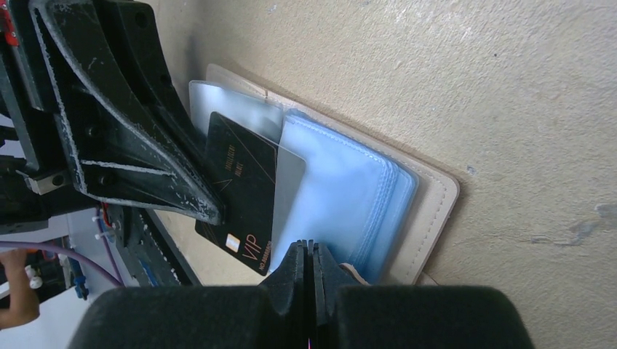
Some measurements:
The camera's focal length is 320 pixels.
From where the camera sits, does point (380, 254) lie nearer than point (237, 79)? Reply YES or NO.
YES
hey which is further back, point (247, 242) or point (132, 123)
point (247, 242)
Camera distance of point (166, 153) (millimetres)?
160 mm
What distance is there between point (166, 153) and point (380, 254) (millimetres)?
115 mm
